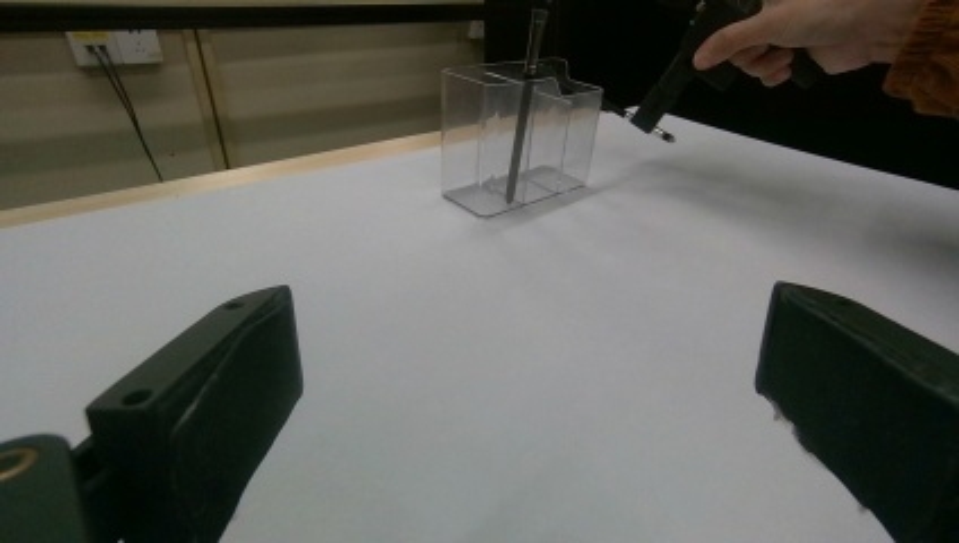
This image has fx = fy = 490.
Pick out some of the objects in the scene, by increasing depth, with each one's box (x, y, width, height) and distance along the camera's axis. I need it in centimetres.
- clear plastic container: [441, 59, 161, 158]; 36.3 cm
- white power outlet: [66, 29, 97, 39]; 112.5 cm
- white power outlet: [468, 20, 16, 21]; 174.2 cm

